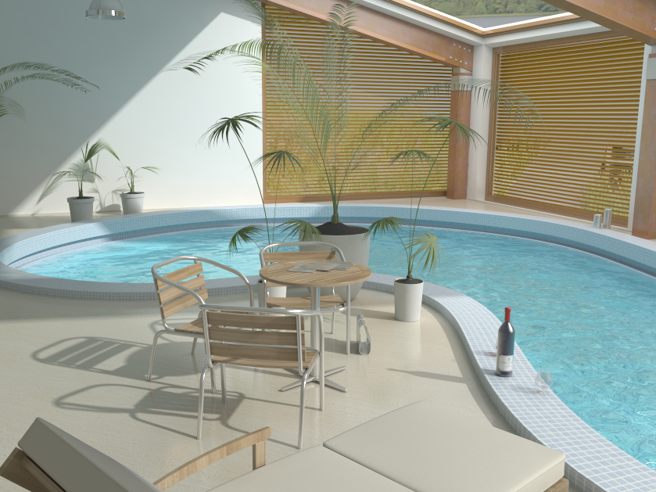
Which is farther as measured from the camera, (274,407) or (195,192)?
(195,192)

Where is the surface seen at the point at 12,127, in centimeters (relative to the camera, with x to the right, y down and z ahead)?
(-513, -193, 1125)

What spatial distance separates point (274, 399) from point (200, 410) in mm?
632

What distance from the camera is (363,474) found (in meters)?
2.43

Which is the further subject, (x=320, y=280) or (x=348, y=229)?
(x=348, y=229)

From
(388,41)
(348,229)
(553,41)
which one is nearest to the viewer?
(348,229)

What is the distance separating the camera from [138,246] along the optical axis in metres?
10.3

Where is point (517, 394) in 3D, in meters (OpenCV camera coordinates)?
(1.11, 0.87, 4.05)

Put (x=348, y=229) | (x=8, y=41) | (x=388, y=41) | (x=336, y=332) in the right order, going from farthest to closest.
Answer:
(x=388, y=41), (x=8, y=41), (x=348, y=229), (x=336, y=332)

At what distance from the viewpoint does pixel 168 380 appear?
4.42m

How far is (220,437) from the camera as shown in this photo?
11.9ft

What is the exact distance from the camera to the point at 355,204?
1274cm

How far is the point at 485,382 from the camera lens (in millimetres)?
4310

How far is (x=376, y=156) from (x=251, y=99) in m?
7.88

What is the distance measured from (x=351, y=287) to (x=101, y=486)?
4754mm

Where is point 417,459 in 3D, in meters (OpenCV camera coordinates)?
(0.33, 0.78, 2.52)

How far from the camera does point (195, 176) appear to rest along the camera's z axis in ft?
41.1

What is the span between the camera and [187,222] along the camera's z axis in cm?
1167

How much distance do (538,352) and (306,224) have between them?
222 cm

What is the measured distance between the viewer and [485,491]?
2.32 metres

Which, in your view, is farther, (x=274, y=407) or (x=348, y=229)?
(x=348, y=229)

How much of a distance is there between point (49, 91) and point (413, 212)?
648 centimetres

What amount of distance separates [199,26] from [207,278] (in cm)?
570
